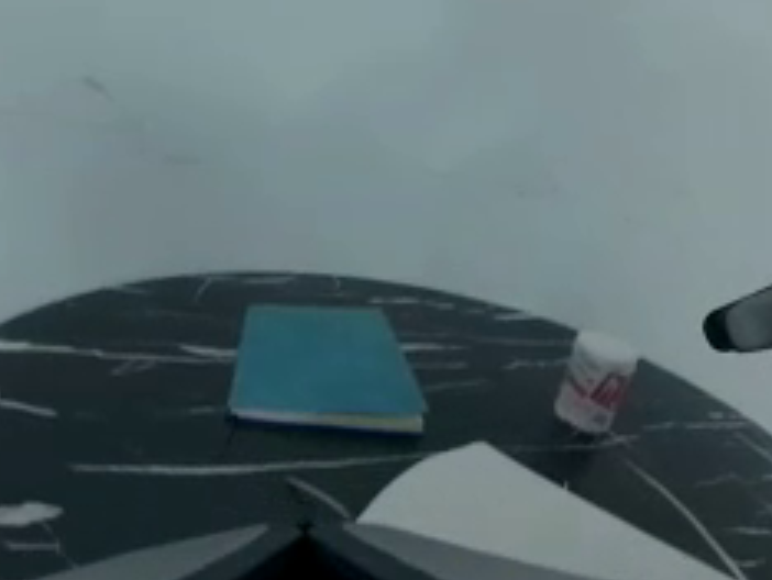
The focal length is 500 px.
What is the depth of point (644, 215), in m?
0.583
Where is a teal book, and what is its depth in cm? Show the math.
Location: (331, 367)
Edge pixels: (234, 360), (412, 373)
Size in the image = √((412 - 234)² + (373 - 360)²) = 178 px
True size ≈ 15.8 cm
Distance = focal length · true size / size in the image = 500 · 15.8 / 178 = 44.4 cm
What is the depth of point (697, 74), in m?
0.511
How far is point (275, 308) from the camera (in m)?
0.564
